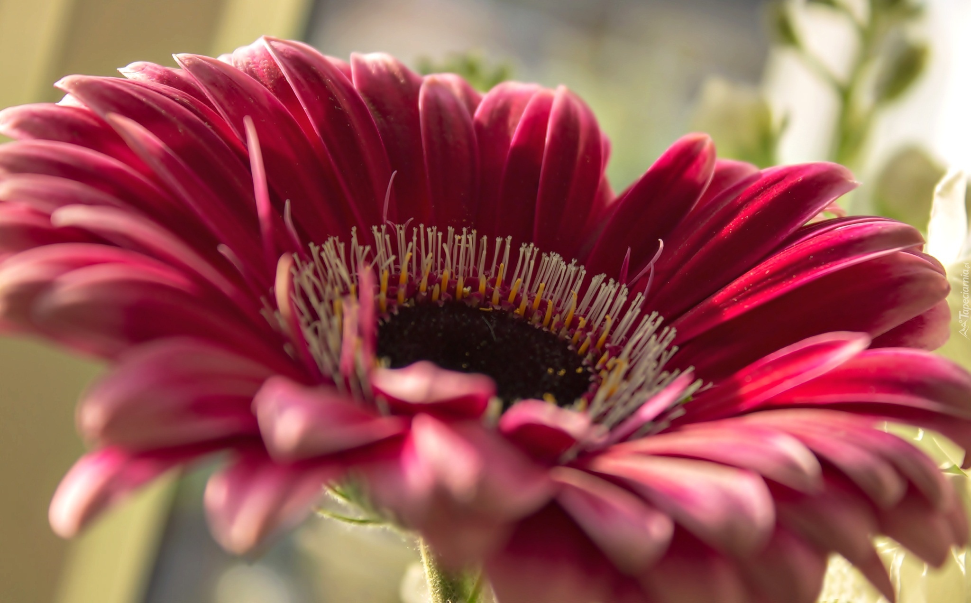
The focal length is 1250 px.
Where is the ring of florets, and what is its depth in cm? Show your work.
Location: (489, 293)
Endpoints: (293, 267), (698, 384)
Apparent span = √((698 - 293)² + (384 - 267)²) = 422 px
Real span ≈ 4.4 cm
Distance = focal length · real span / apparent span = 1250 · 4.4 / 422 = 13.0 cm
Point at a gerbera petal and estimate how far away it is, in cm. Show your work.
Location: (820, 314)
Endpoints: (675, 360), (937, 273)
Apparent span = √((937 - 675)² + (360 - 273)²) = 276 px
Real span ≈ 2.5 cm
Distance = focal length · real span / apparent span = 1250 · 2.5 / 276 = 11.3 cm
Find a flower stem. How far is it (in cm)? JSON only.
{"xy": [445, 580], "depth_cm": 9.7}
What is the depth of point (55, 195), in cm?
9.0
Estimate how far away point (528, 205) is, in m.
0.131
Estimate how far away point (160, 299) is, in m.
0.087
